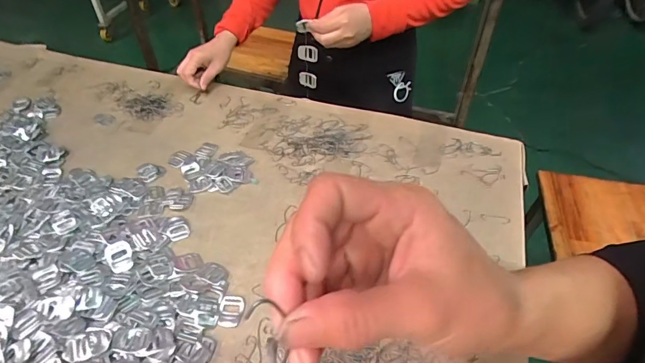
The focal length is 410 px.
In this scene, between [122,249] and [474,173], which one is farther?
[474,173]

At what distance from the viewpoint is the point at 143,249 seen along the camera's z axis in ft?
1.831

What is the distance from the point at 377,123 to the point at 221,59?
329 mm

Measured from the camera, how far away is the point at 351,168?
70.6 centimetres

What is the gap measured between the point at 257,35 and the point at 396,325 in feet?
4.449

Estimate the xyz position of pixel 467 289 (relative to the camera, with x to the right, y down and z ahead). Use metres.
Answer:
(0.057, 0.043, 0.163)

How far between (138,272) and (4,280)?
15.6 cm

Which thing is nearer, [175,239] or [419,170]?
[175,239]

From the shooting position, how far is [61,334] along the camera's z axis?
43.7 centimetres

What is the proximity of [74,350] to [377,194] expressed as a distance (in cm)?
41.6

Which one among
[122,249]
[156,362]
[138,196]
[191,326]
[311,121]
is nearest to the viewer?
[156,362]

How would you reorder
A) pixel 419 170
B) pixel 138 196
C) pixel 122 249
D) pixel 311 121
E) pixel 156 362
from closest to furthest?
pixel 156 362 → pixel 122 249 → pixel 138 196 → pixel 419 170 → pixel 311 121

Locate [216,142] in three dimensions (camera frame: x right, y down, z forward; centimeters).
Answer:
(-18.7, -6.9, 73.2)

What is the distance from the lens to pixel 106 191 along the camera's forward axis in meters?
0.621

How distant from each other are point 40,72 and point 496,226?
948 millimetres

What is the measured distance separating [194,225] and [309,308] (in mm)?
492

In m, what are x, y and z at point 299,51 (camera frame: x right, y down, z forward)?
(-0.045, -0.251, 0.798)

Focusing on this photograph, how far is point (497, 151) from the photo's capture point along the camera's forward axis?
2.413 feet

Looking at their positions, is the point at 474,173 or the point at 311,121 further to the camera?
the point at 311,121

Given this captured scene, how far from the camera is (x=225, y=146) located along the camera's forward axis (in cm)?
72.8

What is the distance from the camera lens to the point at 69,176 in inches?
26.00

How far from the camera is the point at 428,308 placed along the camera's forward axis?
0.156 meters

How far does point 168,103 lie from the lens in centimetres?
80.1
